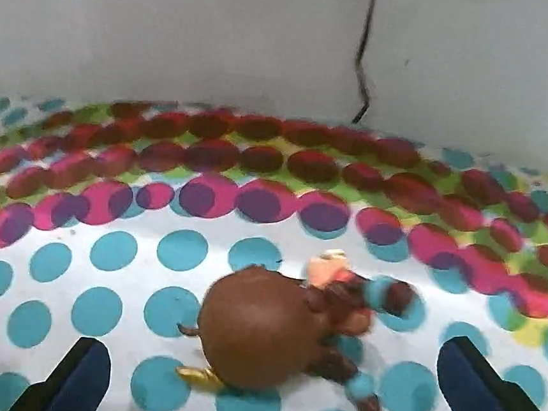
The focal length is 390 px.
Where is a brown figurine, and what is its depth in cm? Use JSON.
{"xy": [266, 328], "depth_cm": 11.4}
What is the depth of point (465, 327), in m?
0.156
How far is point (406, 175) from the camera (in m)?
0.223
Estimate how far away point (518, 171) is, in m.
0.235
